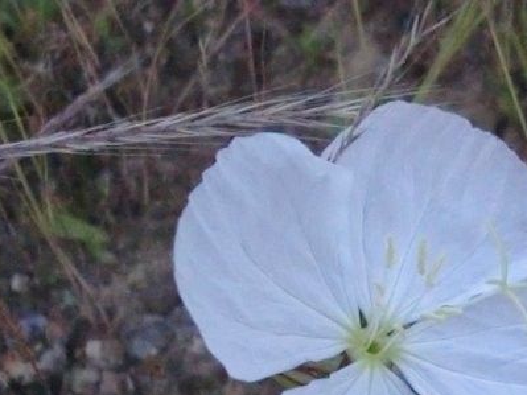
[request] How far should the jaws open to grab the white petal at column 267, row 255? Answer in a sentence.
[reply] The white petal at column 267, row 255 is roughly 3.9 centimetres across.
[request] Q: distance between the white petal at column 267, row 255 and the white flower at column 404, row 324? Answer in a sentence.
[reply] The actual distance between the white petal at column 267, row 255 and the white flower at column 404, row 324 is close to 2.9 centimetres.
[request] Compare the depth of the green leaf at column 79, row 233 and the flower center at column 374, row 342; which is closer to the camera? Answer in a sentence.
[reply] In this photo, of the green leaf at column 79, row 233 and the flower center at column 374, row 342, the one closer to the camera is the flower center.
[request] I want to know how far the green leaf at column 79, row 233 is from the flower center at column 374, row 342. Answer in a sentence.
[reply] The direct distance between the green leaf at column 79, row 233 and the flower center at column 374, row 342 works out to 8.3 centimetres.
